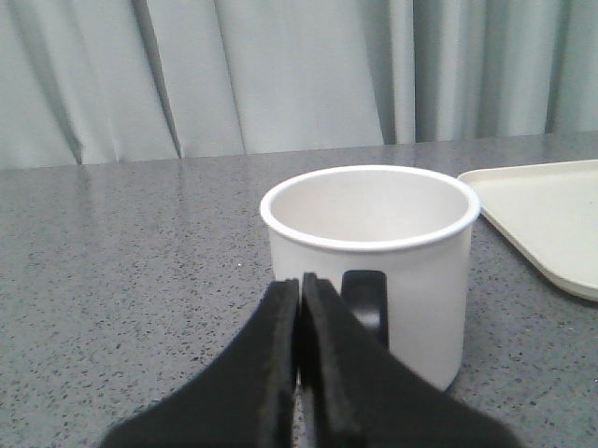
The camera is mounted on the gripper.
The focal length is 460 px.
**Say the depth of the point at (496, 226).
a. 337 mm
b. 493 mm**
a. 337 mm

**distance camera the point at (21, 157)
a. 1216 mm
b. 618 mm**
b. 618 mm

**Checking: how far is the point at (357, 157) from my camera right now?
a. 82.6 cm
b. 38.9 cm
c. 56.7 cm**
c. 56.7 cm

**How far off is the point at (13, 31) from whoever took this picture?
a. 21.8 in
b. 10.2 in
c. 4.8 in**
a. 21.8 in

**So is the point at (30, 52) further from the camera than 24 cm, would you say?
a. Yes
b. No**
a. Yes

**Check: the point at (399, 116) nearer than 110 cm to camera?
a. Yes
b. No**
a. Yes

